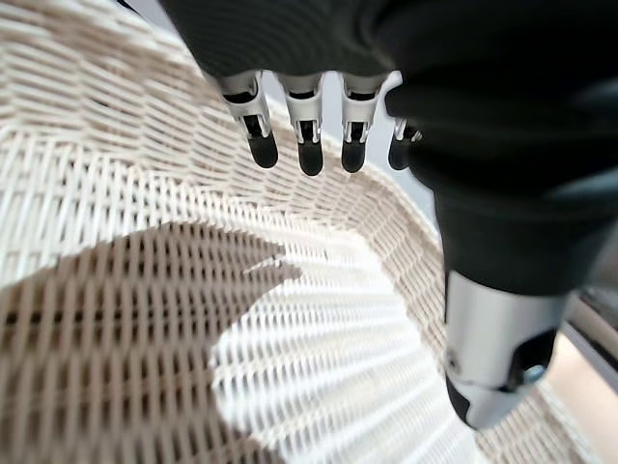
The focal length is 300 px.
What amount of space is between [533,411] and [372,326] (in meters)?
0.128

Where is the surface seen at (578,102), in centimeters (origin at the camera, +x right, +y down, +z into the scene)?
(3.6, -2.0, 4.2)

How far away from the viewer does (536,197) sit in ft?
0.154

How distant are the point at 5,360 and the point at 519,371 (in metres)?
0.133

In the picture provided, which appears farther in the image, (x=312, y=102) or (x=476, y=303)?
(x=312, y=102)

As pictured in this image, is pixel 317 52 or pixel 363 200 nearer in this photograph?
pixel 317 52

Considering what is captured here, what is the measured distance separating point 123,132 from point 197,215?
54 millimetres

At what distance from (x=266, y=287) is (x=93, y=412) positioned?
9.5 cm

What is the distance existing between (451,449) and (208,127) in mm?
251

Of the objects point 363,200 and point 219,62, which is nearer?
point 219,62

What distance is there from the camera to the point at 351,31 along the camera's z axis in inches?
2.38

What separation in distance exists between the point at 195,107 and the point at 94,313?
121mm

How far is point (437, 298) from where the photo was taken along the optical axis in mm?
275

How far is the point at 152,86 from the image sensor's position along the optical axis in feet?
0.502

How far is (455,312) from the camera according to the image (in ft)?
0.226

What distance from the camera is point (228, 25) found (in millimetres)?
67

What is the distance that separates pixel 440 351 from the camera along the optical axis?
25.8 centimetres

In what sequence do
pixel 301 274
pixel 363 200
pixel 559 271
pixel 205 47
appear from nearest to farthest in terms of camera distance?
pixel 559 271
pixel 205 47
pixel 301 274
pixel 363 200

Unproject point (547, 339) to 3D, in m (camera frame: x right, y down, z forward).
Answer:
(0.049, 0.019, 0.063)

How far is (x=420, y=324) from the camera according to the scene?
26.8cm

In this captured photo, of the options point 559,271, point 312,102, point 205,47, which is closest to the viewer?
point 559,271

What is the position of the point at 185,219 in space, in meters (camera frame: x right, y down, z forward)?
(-0.069, -0.016, 0.162)

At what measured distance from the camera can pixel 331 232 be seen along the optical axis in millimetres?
263
